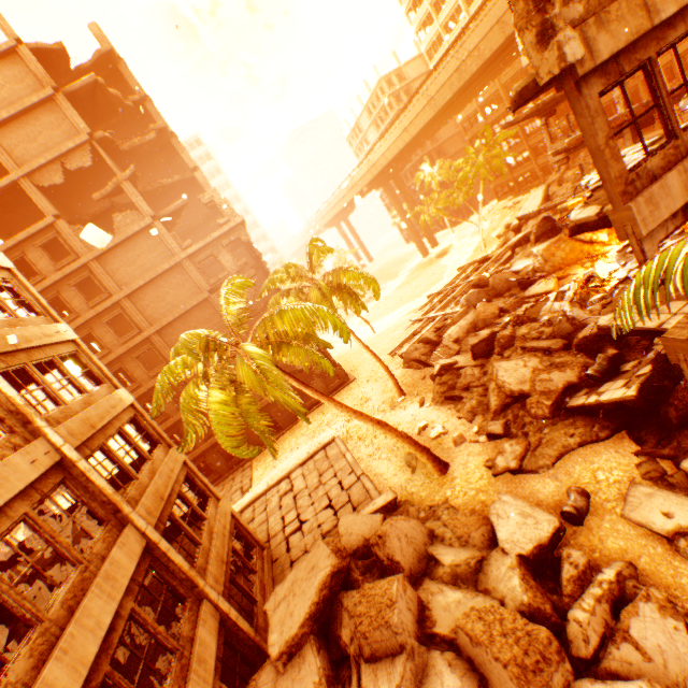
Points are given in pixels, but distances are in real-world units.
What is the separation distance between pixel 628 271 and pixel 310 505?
15.5 m

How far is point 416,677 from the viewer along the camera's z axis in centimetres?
656

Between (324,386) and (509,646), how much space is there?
76.7ft

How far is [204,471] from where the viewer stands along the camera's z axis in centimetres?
3006

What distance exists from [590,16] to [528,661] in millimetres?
10962

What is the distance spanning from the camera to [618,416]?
35.2ft

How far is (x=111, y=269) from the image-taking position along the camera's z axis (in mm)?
24188

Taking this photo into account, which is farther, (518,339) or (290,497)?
(290,497)

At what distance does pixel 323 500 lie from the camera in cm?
1625

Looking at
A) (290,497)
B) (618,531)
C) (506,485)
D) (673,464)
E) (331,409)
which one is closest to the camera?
(618,531)

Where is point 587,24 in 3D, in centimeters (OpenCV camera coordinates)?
(396, -520, 559)

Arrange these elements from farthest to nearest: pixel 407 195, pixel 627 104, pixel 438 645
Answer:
pixel 407 195 > pixel 438 645 > pixel 627 104

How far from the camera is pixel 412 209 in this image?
6694 cm

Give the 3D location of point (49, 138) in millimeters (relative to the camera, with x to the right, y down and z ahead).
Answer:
(-19257, -13484, 22531)

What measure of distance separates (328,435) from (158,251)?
58.7 feet

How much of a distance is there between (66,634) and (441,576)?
800 centimetres

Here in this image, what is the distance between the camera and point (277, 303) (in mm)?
21766

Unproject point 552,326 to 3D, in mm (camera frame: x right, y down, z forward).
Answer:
(8598, -733, 14219)

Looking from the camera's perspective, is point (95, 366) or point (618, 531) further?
point (95, 366)

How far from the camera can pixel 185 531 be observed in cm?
1107

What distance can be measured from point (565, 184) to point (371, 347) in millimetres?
21933

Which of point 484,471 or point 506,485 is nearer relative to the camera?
point 506,485

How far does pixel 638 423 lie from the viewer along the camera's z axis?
10.4 metres
